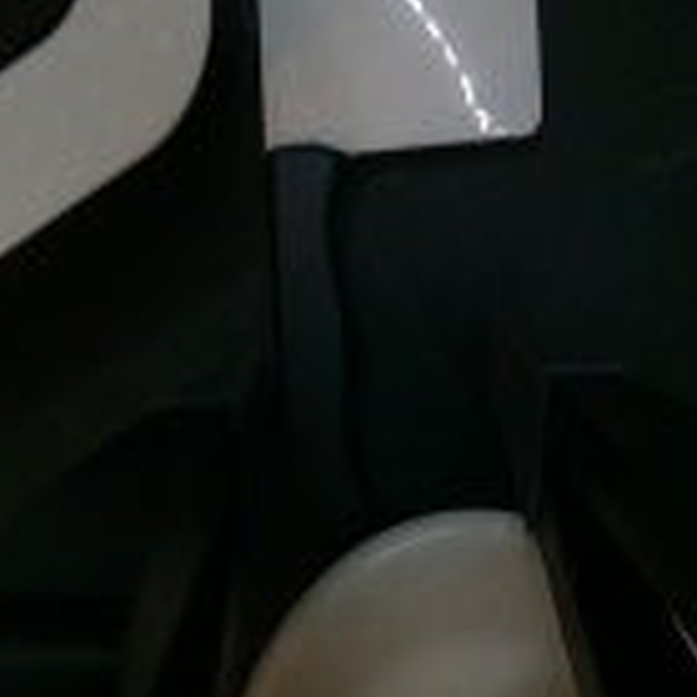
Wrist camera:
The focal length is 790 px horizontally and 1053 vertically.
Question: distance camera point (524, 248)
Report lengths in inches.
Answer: Looks like 5.9 inches.

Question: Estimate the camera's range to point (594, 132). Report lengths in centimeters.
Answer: About 14.9 centimeters from the camera.

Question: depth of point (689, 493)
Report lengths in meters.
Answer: Somewhere near 0.086 meters.

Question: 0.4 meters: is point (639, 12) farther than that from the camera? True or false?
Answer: false

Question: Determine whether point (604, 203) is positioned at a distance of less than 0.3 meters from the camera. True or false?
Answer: true

